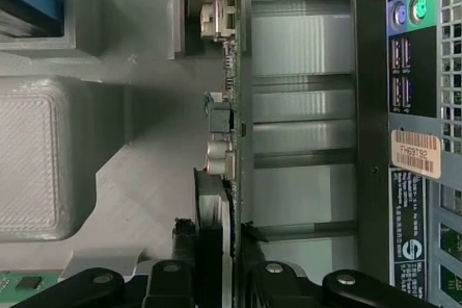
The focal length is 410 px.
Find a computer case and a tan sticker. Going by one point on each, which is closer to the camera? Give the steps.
Computer case: at (375, 63), depth ≈ 19.9 cm
Tan sticker: at (416, 154), depth ≈ 17.8 cm
Comparison: 17.8 < 19.9
Closer to the camera: tan sticker
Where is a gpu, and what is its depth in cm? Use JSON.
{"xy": [230, 117], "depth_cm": 14.3}
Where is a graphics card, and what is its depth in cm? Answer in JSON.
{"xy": [217, 273], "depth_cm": 13.0}
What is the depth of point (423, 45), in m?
0.170
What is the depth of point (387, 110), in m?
0.199
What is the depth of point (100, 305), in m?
0.092
